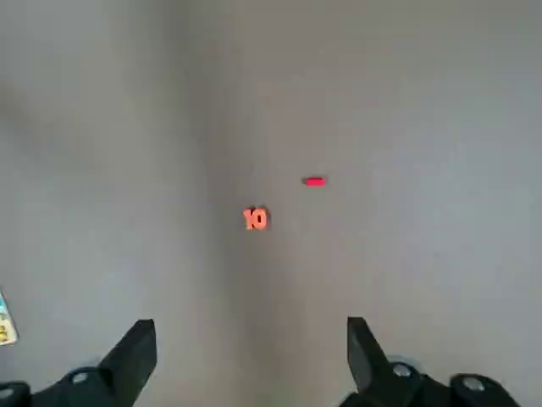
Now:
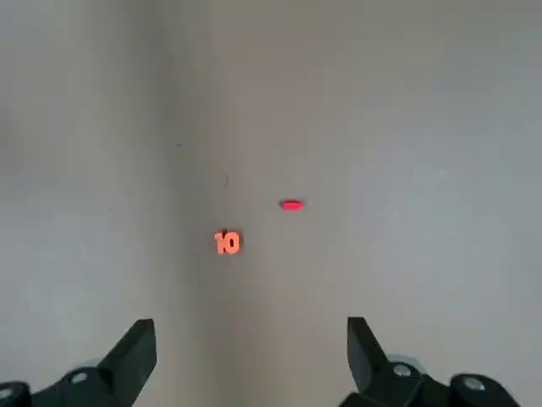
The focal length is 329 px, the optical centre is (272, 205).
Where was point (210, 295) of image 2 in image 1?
[240, 268]
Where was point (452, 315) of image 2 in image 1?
[476, 287]
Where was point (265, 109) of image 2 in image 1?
[287, 91]
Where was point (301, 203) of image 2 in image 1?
[325, 179]
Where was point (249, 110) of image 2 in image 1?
[272, 92]
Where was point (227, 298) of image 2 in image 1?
[256, 271]
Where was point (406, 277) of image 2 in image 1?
[429, 250]
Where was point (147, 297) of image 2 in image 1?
[183, 270]
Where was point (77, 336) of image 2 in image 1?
[122, 305]
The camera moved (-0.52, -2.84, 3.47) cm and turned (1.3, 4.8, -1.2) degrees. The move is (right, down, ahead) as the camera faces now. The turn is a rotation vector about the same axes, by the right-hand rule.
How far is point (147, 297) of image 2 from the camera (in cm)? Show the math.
Same point in image 1: (183, 270)
Lens distortion: small
With the camera's turn undone = (183, 270) rotated by (-1.3, -4.8, 1.2) degrees = (151, 277)
Parallax in y = 277 − 297 = -20 px
Pixels from centre = 277 − 205 = 72 px
Depth = (focal length × move down − pixels from centre × move ahead) ÷ parallax = (329 × (-2.84) − 72 × 3.47) ÷ (-20) = (-934.36 − 249.84) ÷ (-20) = -1184.2 ÷ (-20) = 59.2 cm
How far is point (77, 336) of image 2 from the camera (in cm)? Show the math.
Same point in image 1: (122, 305)
Lens distortion: small
With the camera's turn undone = (122, 305) rotated by (-1.3, -4.8, 1.2) degrees = (84, 314)
Parallax in y = 314 − 336 = -22 px
Pixels from centre = 314 − 205 = 109 px
Depth = (focal length × move down − pixels from centre × move ahead) ÷ parallax = (329 × (-2.84) − 109 × 3.47) ÷ (-22) = (-934.36 − 378.23) ÷ (-22) = -1312.59 ÷ (-22) = 59.7 cm
